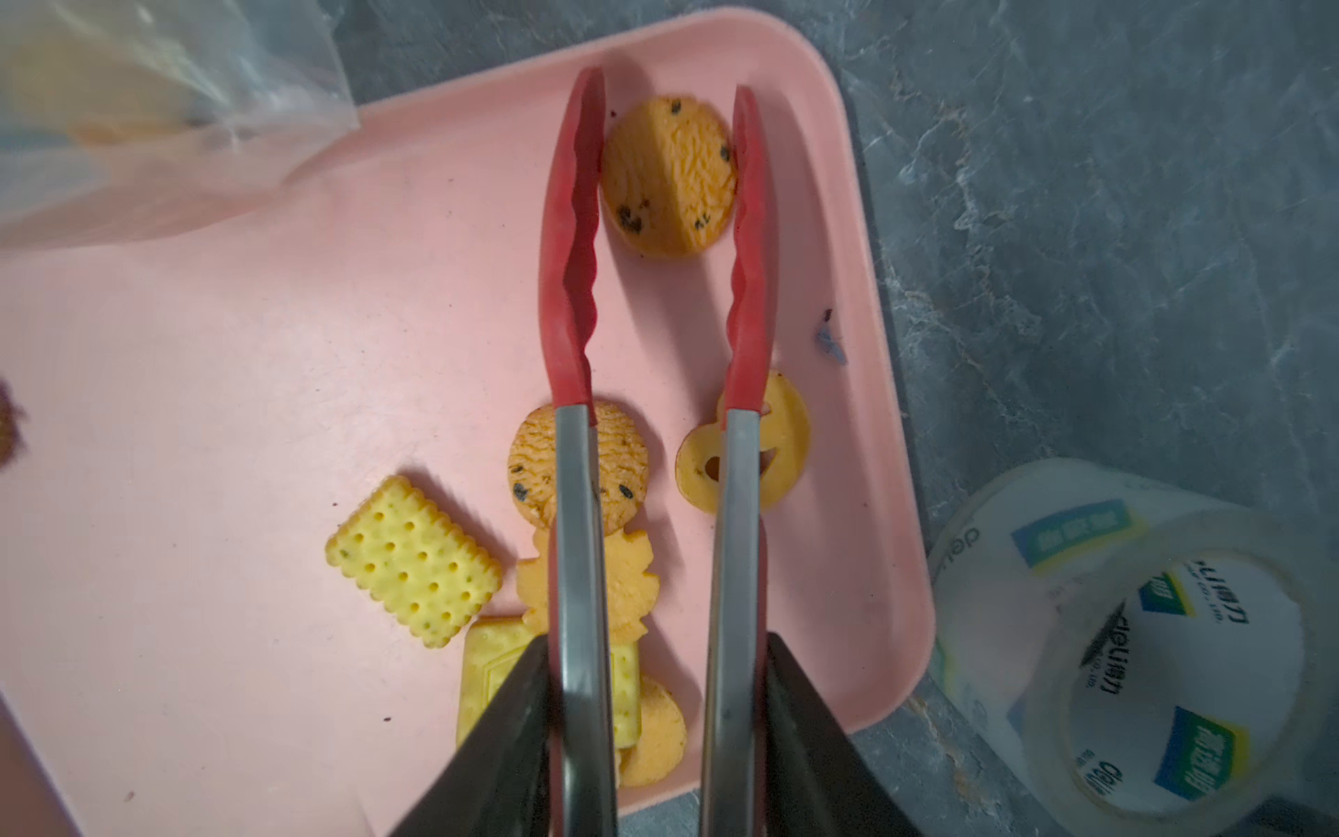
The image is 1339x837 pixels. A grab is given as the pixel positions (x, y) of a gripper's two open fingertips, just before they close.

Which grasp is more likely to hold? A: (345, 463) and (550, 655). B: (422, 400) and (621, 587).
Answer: A

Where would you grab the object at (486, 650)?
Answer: [[391, 642], [501, 510]]

